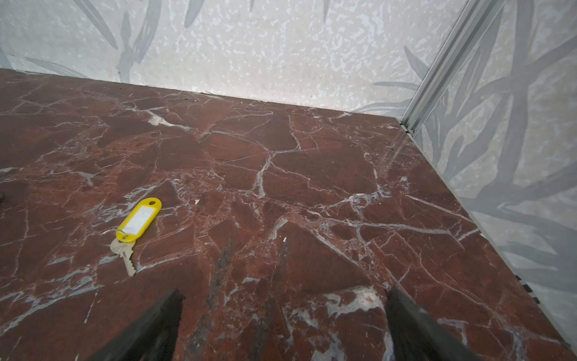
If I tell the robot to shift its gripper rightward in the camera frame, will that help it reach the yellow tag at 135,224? no
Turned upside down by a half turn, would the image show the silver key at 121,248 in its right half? yes
